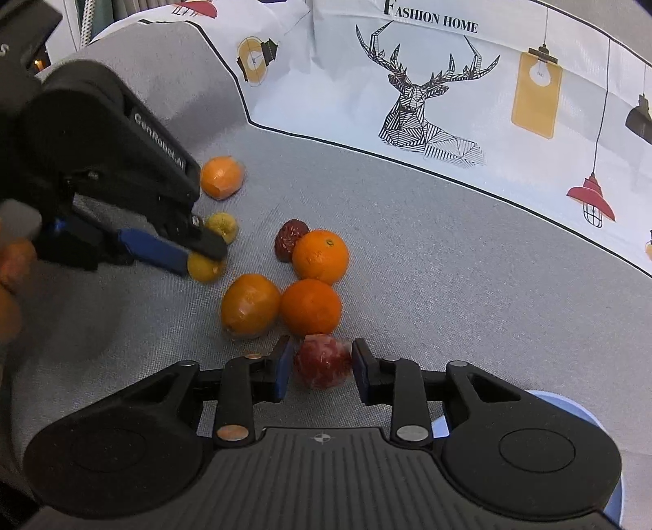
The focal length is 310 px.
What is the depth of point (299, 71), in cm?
36.7
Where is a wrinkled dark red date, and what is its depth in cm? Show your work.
Pixel: (295, 228)
Edge pixels: (277, 258), (300, 220)
Size in the image = sqrt((300 - 277)**2 + (258 - 220)**2) = 44 px
Real size ~ 3.2 cm
Distance = focal length * real size / size in the image = 310 * 3.2 / 44 = 22.5 cm
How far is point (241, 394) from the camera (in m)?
0.07
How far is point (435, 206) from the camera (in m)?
0.26
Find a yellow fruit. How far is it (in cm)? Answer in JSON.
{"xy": [220, 221], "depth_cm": 21.9}
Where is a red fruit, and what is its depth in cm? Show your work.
Pixel: (322, 361)
Edge pixels: (322, 334), (322, 389)
Size in the image = 389 - 334 = 55 px
Real size ~ 2.6 cm
Distance = focal length * real size / size in the image = 310 * 2.6 / 55 = 14.7 cm
